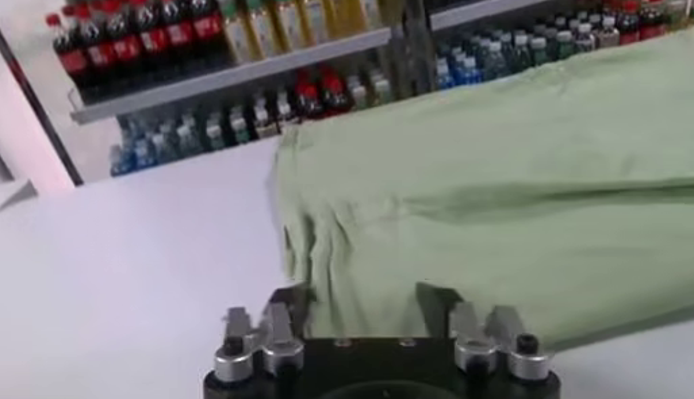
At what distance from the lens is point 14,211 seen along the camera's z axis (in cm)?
44.0

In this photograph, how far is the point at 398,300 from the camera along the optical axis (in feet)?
0.785

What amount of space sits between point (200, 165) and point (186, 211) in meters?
0.091

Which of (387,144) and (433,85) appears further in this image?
(433,85)

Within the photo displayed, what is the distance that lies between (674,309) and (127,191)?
0.428m

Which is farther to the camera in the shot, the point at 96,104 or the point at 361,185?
the point at 96,104

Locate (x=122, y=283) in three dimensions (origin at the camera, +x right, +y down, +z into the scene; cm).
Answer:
(-15.1, 5.6, 29.7)

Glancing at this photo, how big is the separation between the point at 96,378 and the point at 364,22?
3.776ft

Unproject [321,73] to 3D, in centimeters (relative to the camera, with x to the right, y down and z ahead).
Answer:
(-8.2, -39.8, 140.5)

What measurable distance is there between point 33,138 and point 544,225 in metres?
2.259

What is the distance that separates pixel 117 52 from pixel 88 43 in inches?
2.75

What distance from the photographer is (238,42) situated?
1178 mm

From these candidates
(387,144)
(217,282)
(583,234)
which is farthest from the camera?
(387,144)

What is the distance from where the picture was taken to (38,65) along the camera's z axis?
4.460 feet

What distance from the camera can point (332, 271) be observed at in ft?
0.850

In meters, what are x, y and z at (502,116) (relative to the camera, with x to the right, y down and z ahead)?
(0.137, -0.073, 0.395)

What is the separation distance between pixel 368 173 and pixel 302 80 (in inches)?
44.07

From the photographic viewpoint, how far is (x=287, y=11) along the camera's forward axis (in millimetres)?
1165

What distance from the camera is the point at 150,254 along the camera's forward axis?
321 mm

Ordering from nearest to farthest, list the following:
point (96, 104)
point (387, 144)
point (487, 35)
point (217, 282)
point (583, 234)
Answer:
point (583, 234)
point (217, 282)
point (387, 144)
point (96, 104)
point (487, 35)

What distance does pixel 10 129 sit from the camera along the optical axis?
1886 millimetres

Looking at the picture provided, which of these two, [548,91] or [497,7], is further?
[497,7]

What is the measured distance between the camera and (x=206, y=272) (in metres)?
0.288
